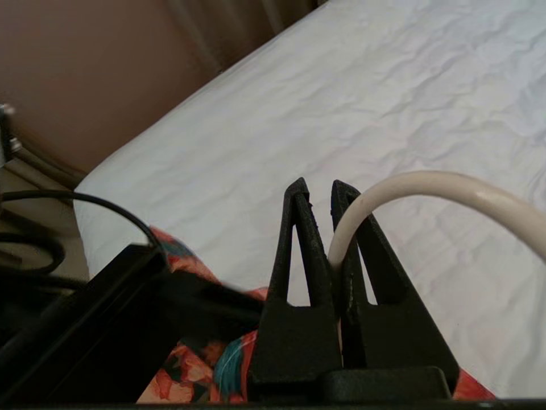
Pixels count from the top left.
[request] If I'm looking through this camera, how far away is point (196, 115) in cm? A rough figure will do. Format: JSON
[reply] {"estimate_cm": 73}
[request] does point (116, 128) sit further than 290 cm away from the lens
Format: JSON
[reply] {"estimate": false}
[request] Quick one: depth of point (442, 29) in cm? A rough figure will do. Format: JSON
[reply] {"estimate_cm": 63}
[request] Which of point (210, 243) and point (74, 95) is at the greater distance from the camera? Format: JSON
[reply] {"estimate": "point (74, 95)"}
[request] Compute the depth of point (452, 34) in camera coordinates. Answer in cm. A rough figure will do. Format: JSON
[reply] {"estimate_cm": 62}
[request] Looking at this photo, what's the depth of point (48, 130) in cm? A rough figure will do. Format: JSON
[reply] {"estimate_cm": 141}
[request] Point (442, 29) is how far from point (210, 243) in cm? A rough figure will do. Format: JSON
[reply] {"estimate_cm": 55}
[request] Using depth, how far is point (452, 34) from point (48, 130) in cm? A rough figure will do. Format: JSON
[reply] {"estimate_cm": 139}
